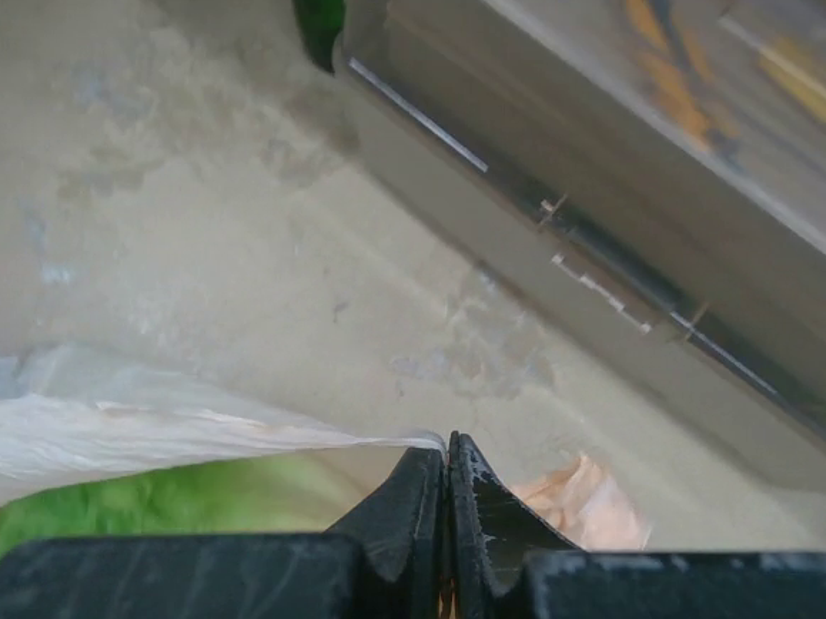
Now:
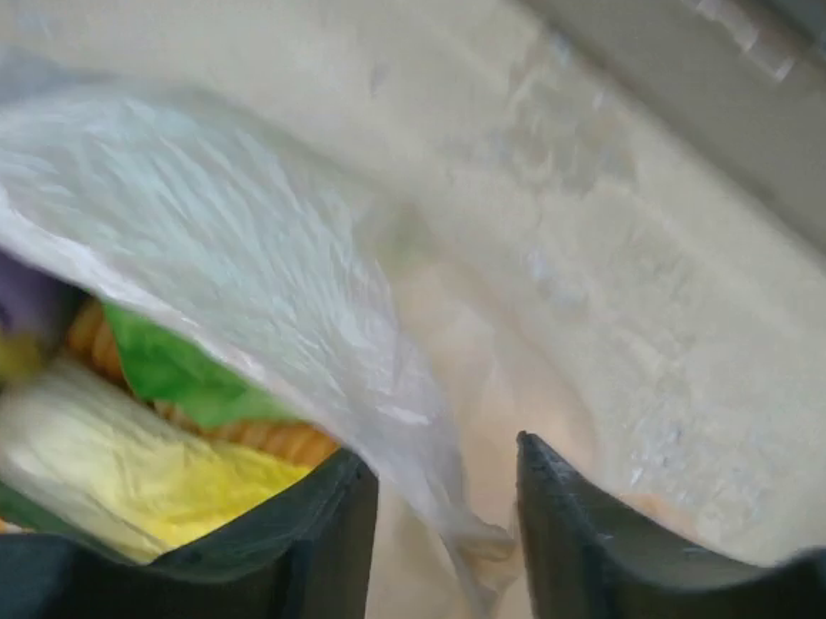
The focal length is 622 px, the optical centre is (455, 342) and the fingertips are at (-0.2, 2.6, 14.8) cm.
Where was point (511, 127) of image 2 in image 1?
[450, 346]
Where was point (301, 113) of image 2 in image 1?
[276, 339]
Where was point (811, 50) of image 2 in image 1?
[665, 314]
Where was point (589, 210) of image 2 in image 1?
[517, 412]
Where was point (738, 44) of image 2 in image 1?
[613, 305]
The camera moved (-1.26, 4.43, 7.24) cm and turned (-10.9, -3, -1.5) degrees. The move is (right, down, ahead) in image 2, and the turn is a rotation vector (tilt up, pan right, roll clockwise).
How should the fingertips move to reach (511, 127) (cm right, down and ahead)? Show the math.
In image 1: (450, 346)
Lens distortion: small
Without the rotation = (450, 346) rotated by (10.9, 3, 1.5) degrees = (484, 227)
Disparity in y = 227 - 127 = 100 px
Pixels from centre = 227 - 342 = -115 px
Depth = (focal length * move down - pixels from centre * move ahead) / disparity = (622 * 4.43 - (-115) * 7.24) / 100 = (2755.46 - (-832.6)) / 100 = 3588.06 / 100 = 35.9 cm
Right of the camera = (x - centre x) * depth / focal length = (511 - 455) * 35.9 / 622 = 3.2 cm
Down from the camera = (y - centre y) * depth / focal length = (127 - 342) * 35.9 / 622 = -12.4 cm
From the fingertips = (right, down, depth) - fingertips = (3.2, -12.4, 35.9) - (-0.2, 2.6, 14.8) = (3.4, -15.0, 21.1) cm
Between the fingers? no
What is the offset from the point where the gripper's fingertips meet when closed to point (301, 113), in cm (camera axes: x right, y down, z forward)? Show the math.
In image 1: (276, 339)
Lens distortion: small
Without the rotation = (276, 339) rotated by (10.9, 3, 1.5) degrees = (309, 216)
Disparity in y = 216 - 113 = 103 px
Pixels from centre = 216 - 342 = -126 px
Depth = (focal length * move down - pixels from centre * move ahead) / disparity = (622 * 4.43 - (-126) * 7.24) / 103 = (2755.46 - (-912.24)) / 103 = 3667.7 / 103 = 35.6 cm
Right of the camera = (x - centre x) * depth / focal length = (301 - 455) * 35.6 / 622 = -8.8 cm
Down from the camera = (y - centre y) * depth / focal length = (113 - 342) * 35.6 / 622 = -13.1 cm
From the fingertips = (right, down, depth) - fingertips = (-8.8, -13.1, 35.6) - (-0.2, 2.6, 14.8) = (-8.6, -15.7, 20.8) cm
Between the fingers? no
